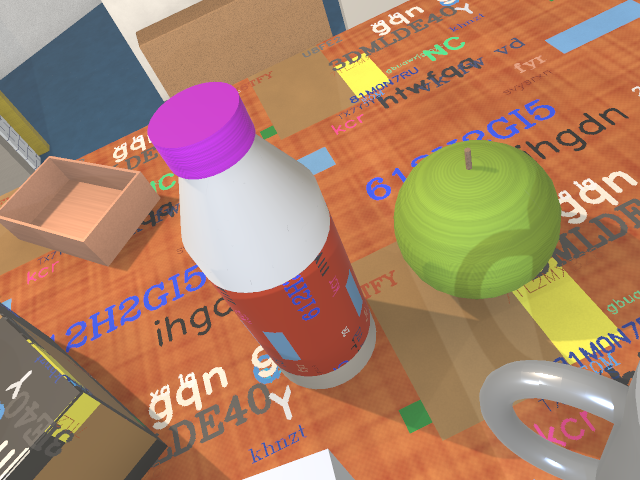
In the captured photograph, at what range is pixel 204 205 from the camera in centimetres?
16.8

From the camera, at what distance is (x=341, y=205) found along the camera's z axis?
32.2 cm

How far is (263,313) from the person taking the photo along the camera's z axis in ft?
0.65

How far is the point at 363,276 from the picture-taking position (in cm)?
28.5

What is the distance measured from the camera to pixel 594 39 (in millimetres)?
349

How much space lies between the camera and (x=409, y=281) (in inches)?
10.81

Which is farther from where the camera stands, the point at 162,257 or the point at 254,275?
the point at 162,257

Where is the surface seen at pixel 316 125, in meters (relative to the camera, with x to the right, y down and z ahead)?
(-0.002, -0.081, 0.376)

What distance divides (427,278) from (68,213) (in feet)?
0.93

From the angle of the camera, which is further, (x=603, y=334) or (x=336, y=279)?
(x=603, y=334)

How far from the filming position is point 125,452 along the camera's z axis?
234 mm

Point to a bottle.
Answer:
[264,237]

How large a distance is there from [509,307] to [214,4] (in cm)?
174.3

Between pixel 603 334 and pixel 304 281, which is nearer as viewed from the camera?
pixel 304 281

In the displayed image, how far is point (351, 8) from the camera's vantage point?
1.71 metres

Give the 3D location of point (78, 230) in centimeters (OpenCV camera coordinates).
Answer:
(-17.1, -0.7, 37.4)

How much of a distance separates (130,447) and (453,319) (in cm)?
15.9

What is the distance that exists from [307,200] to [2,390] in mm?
151
